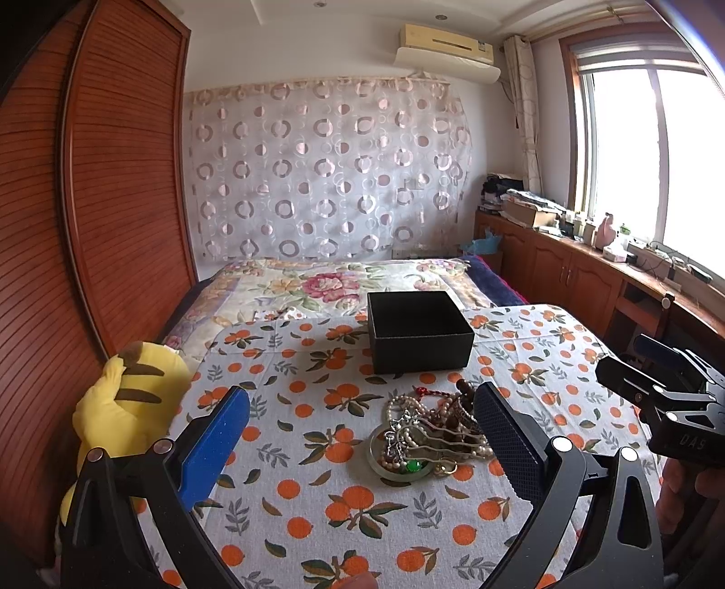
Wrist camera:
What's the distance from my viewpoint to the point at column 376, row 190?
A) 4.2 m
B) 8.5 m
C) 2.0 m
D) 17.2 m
C)
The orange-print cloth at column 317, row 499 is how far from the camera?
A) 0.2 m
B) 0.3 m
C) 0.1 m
A)
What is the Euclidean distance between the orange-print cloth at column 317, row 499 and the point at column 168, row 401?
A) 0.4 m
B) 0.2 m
A)
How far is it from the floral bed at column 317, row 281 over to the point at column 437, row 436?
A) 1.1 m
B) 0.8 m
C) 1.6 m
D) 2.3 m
A)
